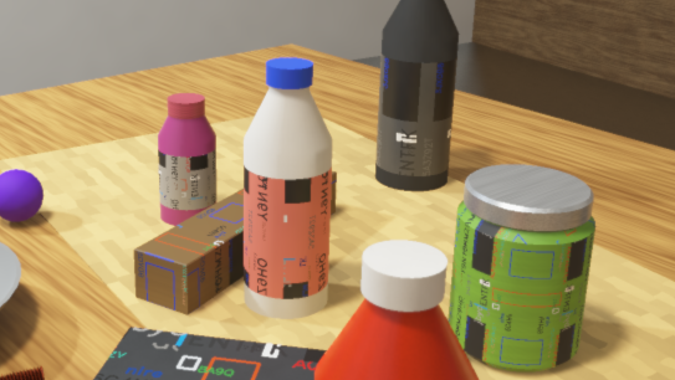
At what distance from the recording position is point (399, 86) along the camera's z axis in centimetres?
79.8

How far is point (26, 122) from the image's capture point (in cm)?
98.1

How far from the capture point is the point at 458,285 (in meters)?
0.570

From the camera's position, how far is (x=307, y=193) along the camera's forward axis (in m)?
0.582

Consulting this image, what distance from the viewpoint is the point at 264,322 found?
1.994ft

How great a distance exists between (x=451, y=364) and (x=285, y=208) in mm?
267

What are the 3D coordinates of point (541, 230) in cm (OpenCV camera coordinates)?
(11.5, 2.3, 52.8)

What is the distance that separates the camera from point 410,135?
0.810 m

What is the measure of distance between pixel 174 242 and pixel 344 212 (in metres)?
0.194

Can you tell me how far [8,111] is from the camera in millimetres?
1015

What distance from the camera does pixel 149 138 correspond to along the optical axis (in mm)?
940

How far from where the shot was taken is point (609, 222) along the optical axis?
2.575 ft

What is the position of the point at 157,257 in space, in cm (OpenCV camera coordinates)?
(-12.0, 4.5, 60.8)

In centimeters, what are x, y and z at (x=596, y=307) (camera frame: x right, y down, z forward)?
(17.7, 8.0, 64.5)
